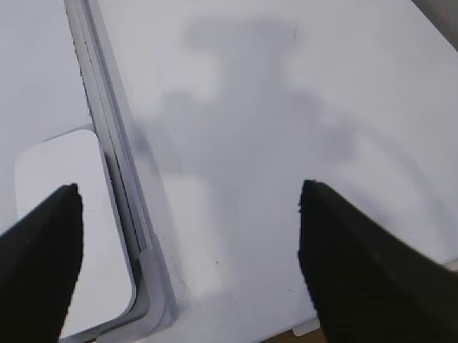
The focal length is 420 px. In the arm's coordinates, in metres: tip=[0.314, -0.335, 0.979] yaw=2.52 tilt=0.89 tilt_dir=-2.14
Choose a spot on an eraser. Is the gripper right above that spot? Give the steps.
Eraser: at (87, 167)
Going straight down, the gripper lands at: (202, 281)
Error right in the image ≈ -0.084 m
Error up in the image ≈ 0.081 m
Image right, in the arm's axes = (cos(yaw), sin(yaw)) = (cos(2.52), sin(2.52)) = (-0.813, 0.582)
Image up, in the arm's axes = (-sin(yaw), cos(yaw)) = (-0.582, -0.813)
Move = error right × image right + error up × image up = -0.084 × (-0.813, 0.582) + 0.081 × (-0.582, -0.813) = (0.021, -0.115) m
Goal = tip + move = (0.314, -0.335) + (0.021, -0.115) = (0.335, -0.450) m
Distance to move = √(0.021² + (-0.115)²) = 0.117 m
Lined up (within 0.02 m)? 0.117 ≥ 0.02, so no
